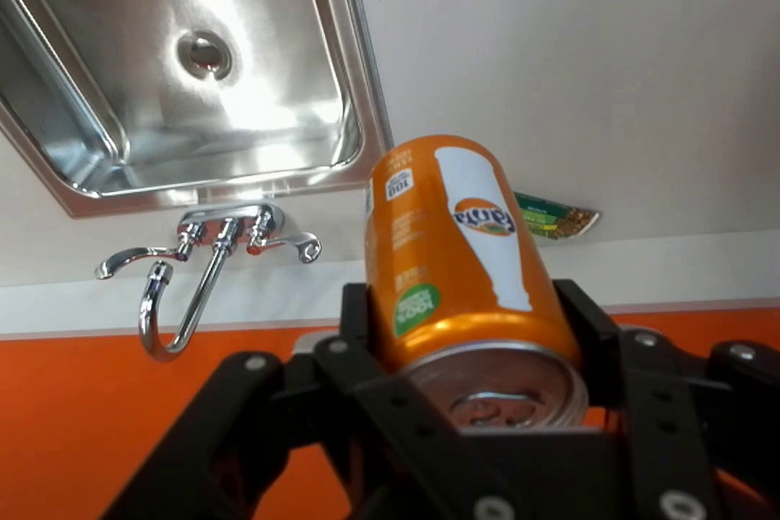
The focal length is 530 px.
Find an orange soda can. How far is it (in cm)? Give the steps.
Position in the image: (473, 253)
Endpoints: (375, 332), (541, 262)
Size in pixels = sqrt((541 - 375)^2 + (332 - 262)^2) = 180 px
Real size ≈ 5.2 cm
Depth = focal length * real size / size in pixels = 530 * 5.2 / 180 = 15.3 cm
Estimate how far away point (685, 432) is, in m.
0.08
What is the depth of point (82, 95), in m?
0.70
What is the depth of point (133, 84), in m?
0.71
